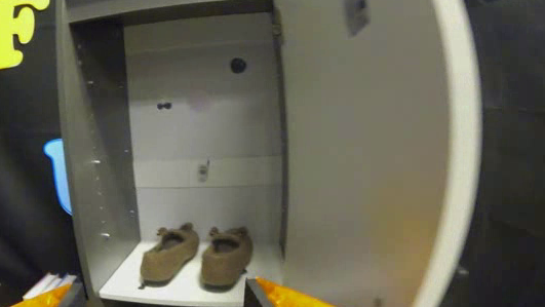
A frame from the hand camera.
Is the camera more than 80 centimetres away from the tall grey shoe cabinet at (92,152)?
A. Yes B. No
B
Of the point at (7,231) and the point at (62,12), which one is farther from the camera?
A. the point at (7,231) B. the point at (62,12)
A
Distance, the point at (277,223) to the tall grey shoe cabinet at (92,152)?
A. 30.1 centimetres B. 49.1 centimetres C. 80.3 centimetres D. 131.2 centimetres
B
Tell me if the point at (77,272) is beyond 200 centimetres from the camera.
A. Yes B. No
B
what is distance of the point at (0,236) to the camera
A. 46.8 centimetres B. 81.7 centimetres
B
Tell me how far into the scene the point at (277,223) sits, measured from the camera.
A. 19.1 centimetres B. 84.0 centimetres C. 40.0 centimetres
B
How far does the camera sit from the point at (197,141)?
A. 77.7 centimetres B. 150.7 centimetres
A
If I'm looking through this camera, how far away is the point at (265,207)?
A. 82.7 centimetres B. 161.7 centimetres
A
